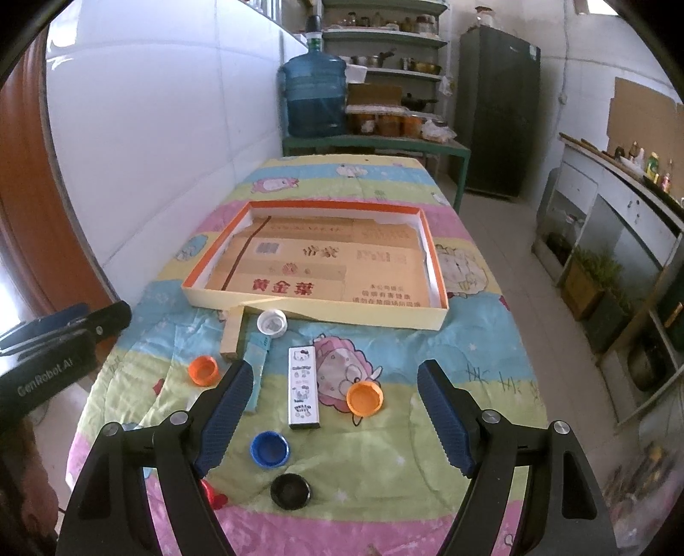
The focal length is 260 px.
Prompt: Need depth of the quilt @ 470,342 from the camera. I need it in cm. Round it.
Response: Depth: 25 centimetres.

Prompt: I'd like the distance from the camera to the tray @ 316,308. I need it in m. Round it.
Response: I'd say 0.26 metres.

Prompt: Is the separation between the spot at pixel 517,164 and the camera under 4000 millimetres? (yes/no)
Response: yes

